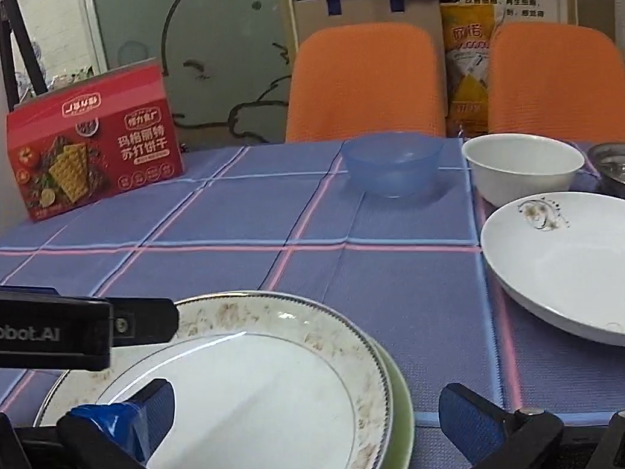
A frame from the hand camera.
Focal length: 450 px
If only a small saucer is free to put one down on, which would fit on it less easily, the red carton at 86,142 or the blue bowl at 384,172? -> The red carton
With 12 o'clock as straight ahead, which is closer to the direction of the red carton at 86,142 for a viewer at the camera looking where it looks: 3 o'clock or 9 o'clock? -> 9 o'clock
